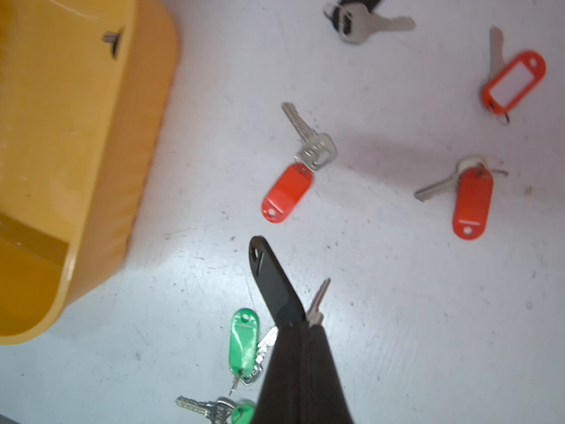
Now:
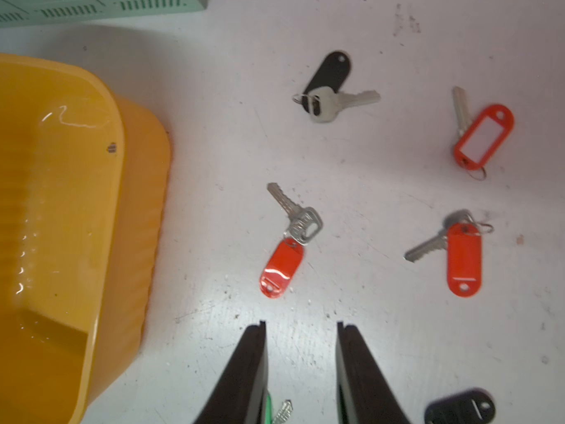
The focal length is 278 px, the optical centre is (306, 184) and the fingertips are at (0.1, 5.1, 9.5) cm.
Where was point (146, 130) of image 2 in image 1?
[156, 23]
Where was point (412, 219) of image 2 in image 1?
[427, 158]
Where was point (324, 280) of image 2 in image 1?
[329, 210]
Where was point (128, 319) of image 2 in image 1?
[114, 225]
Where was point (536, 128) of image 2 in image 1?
out of view
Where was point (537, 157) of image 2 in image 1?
[560, 112]
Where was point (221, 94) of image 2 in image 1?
out of view
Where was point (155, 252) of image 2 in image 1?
[149, 161]
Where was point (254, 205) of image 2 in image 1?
[266, 124]
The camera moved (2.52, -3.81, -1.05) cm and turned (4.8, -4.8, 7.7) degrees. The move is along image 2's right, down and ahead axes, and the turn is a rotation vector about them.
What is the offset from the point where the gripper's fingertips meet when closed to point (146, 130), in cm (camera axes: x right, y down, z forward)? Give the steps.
Same point in image 1: (156, 23)
Lens distortion: small
Corrected for the turn = (156, 23) rotated by (-4.8, 4.8, -7.7) degrees = (173, 76)
Parallax in y = 76 − 130 = -54 px
Pixels from centre = 76 − 184 = -108 px
Depth = (focal length × move down − pixels from centre × move ahead) / parallax = (278 × (-3.81) − (-108) × (-1.05)) / (-54) = (-1059.18 − 113.4) / (-54) = -1172.58 / (-54) = 21.7 cm
Right of the camera ≈ -12.5 cm
Down from the camera ≈ -3.9 cm
Offset = (right, down, depth) − fingertips = (-12.5, -3.9, 21.7) − (0.1, 5.1, 9.5) = (-12.6, -9.0, 12.2) cm
If I closed now, would that point be between the fingertips? no
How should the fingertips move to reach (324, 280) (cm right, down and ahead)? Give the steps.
Same point in image 1: (329, 210)
Lens distortion: small, but non-square pixels can throw off triangulation
Estimated depth ≈ 21.9 cm
Right of the camera ≈ 1.4 cm
Down from the camera ≈ 7.1 cm
Offset = (right, down, depth) − fingertips = (1.4, 7.1, 21.9) − (0.1, 5.1, 9.5) = (1.3, 2.0, 12.4) cm
If I closed now, would that point be between the fingertips? no
